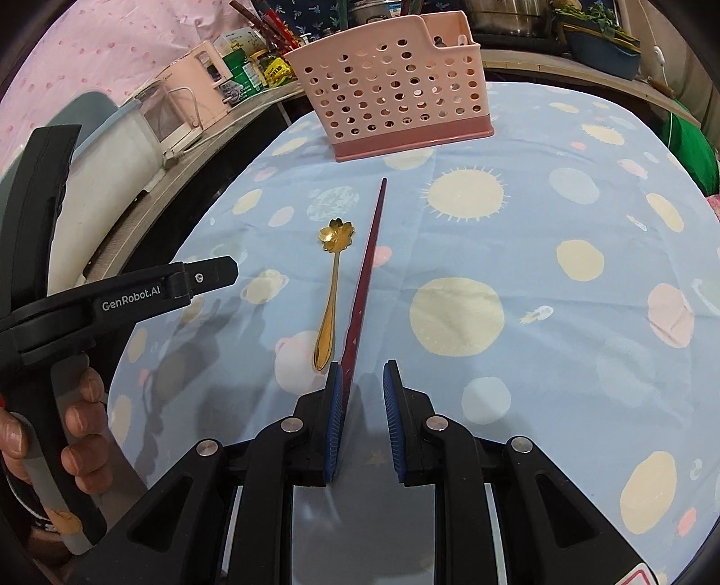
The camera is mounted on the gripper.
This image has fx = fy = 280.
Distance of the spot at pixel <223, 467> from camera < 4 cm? no
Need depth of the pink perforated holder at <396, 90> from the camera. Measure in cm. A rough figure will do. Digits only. 21
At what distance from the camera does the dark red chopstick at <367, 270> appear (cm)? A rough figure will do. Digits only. 19
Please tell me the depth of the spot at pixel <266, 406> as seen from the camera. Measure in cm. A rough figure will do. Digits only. 16
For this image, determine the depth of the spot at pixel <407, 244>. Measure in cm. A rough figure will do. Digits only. 19
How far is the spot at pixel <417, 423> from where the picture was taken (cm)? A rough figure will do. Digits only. 8
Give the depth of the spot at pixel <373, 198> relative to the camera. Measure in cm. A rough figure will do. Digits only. 23
